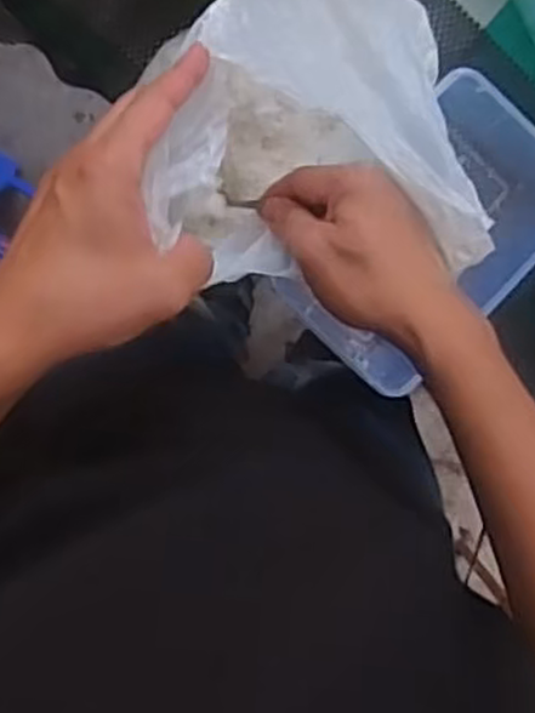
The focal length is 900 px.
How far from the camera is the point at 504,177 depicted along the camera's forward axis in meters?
0.66

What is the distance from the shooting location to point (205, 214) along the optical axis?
1.873 ft

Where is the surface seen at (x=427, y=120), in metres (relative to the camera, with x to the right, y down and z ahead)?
(0.095, -0.140, 0.523)

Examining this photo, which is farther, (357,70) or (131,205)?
(357,70)

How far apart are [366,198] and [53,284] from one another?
182 millimetres

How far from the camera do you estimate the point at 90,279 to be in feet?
1.21

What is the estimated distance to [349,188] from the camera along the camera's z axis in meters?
0.47

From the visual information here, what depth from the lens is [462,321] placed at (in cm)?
45.3

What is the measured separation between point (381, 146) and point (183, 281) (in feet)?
0.51

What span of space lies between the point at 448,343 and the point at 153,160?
0.17m

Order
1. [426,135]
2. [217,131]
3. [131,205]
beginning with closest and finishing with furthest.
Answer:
1. [131,205]
2. [217,131]
3. [426,135]

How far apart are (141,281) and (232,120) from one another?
9.38 inches

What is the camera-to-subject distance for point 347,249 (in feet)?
1.51

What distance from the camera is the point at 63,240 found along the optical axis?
371mm

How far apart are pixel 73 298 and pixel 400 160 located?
202 millimetres

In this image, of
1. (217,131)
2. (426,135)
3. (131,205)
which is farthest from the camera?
(426,135)

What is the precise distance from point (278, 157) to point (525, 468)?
29.0 cm

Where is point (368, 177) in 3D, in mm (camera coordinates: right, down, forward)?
(54, -96, 473)

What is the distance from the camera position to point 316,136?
615 mm

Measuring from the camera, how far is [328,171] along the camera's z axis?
0.48 meters

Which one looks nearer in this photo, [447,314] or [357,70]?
[447,314]

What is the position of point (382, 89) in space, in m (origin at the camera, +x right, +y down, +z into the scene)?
(0.070, -0.161, 0.526)

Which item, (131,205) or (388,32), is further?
(388,32)
